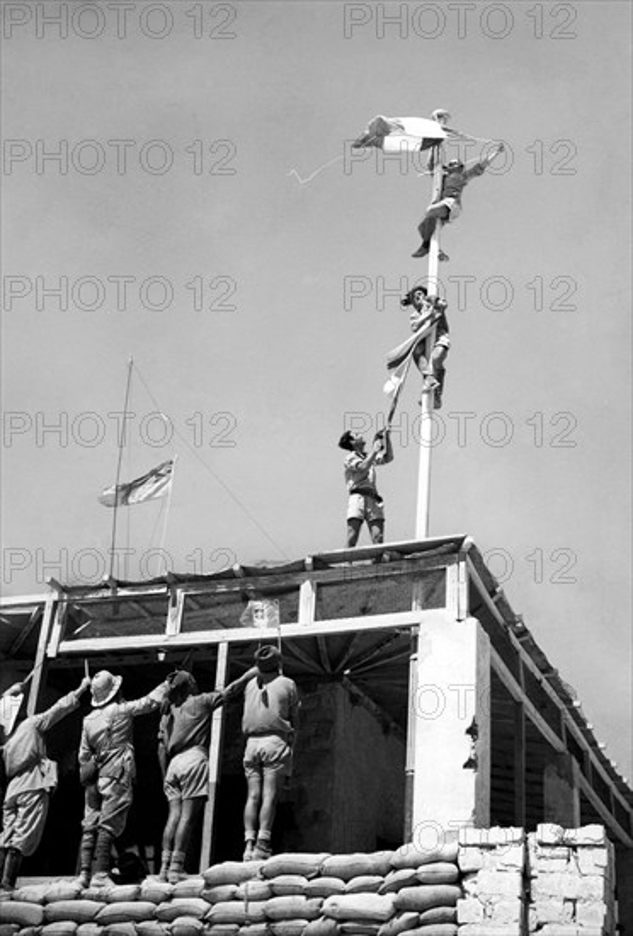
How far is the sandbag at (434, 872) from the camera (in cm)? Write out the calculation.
Endpoints: (415, 874), (459, 872)
Real size ≈ 37.4 cm
Size in the image = √((459 - 415)² + (874 - 872)²) = 44 px
Focal length ≈ 1400 px
Depth = focal length · real size / size in the image = 1400 · 37.4 / 44 = 1190.0 cm
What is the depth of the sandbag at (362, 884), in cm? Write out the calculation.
Endpoints: (345, 885), (383, 883)
Real size ≈ 33.4 cm
Size in the image = √((383 - 345)² + (885 - 883)²) = 38 px
Depth = focal length · real size / size in the image = 1400 · 33.4 / 38 = 1230.5 cm
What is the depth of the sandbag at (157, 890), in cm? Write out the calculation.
Endpoints: (139, 893), (171, 893)
Real size ≈ 29.6 cm
Size in the image = 171 - 139 = 32 px
Depth = focal length · real size / size in the image = 1400 · 29.6 / 32 = 1295.0 cm
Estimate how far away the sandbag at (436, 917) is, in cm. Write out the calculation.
Endpoints: (420, 916), (456, 915)
Real size ≈ 30.8 cm
Size in the image = √((456 - 420)² + (916 - 915)²) = 36 px
Depth = focal length · real size / size in the image = 1400 · 30.8 / 36 = 1197.8 cm
